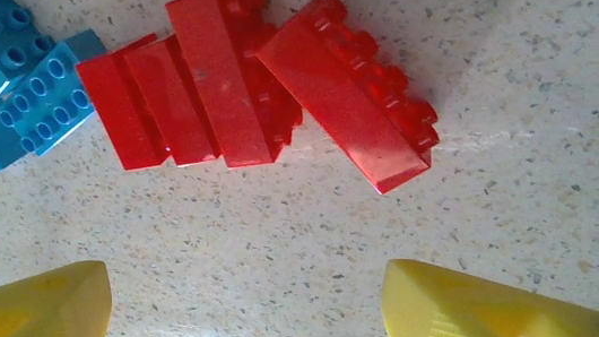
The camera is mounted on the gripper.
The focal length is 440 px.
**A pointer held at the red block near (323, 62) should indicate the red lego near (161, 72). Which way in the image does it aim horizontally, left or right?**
left

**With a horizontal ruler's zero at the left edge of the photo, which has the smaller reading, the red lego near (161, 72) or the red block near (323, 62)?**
the red lego

